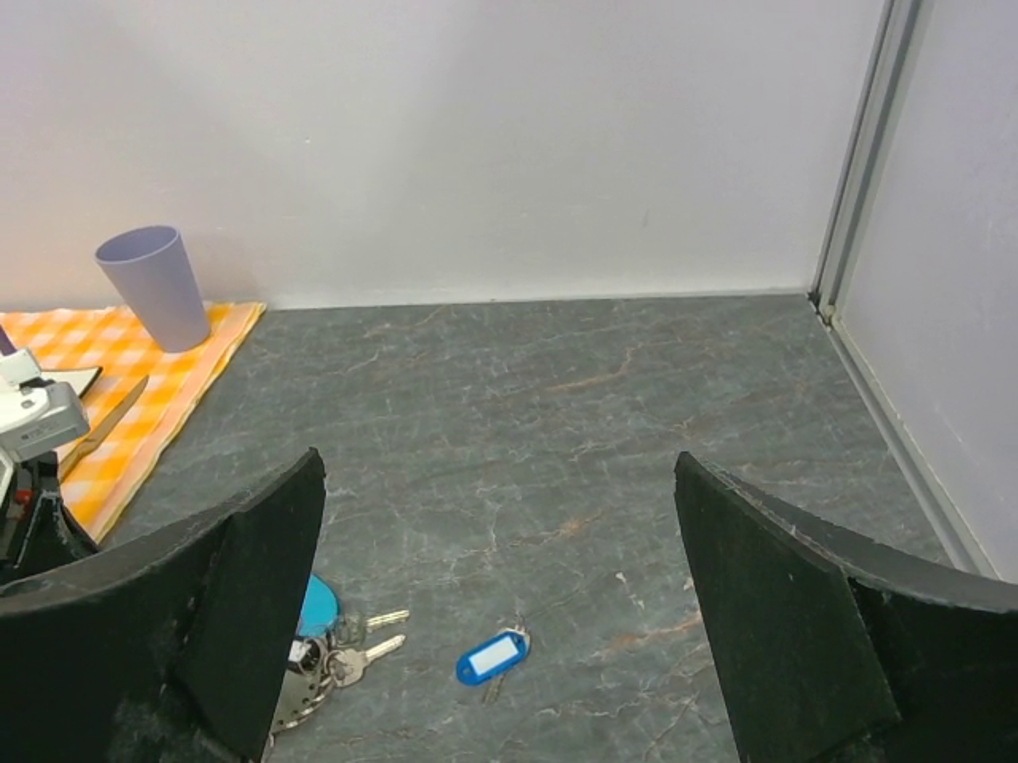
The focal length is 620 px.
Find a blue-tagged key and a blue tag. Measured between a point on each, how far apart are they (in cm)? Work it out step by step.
Blue-tagged key: pixel (500, 652), depth ≈ 40.6 cm
Blue tag: pixel (320, 611), depth ≈ 44.1 cm
Offset in the image plane ≈ 12.9 cm
Depth offset = 44.1 - 40.6 = 3.5 cm
Total distance = √(offset in the image plane² + depth offset²) = √(12.9² + 3.5²) = 13.4 cm
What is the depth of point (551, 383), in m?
0.62
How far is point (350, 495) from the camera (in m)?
0.53
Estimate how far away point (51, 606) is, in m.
0.06
